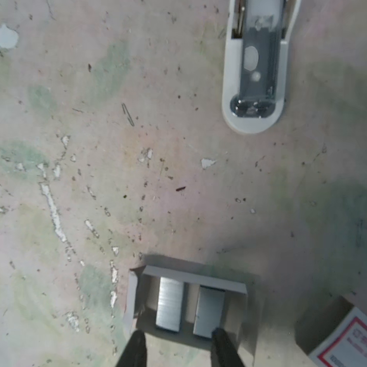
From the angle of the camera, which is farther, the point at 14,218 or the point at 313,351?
the point at 14,218

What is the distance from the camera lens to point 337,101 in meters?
0.124

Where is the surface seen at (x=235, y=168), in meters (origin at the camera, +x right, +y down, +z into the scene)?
(0.025, -0.006, 0.130)

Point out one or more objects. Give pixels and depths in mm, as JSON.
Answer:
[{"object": "pale tray", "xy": [191, 278], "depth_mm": 129}, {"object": "staples", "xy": [169, 309], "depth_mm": 128}]

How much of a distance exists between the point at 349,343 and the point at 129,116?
0.139 m

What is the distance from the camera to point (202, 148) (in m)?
0.132

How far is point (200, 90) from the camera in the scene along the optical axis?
132mm

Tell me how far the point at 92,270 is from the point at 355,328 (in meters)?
0.126

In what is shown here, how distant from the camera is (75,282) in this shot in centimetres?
14.1

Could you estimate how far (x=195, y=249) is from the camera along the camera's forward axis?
0.435ft

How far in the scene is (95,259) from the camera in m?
0.139

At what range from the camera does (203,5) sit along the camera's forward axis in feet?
0.430

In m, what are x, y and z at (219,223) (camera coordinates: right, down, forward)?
(0.018, 0.019, 0.131)

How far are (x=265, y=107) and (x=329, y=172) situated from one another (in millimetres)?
41

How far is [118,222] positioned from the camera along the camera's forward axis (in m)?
0.137

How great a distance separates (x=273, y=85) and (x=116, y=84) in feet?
0.252
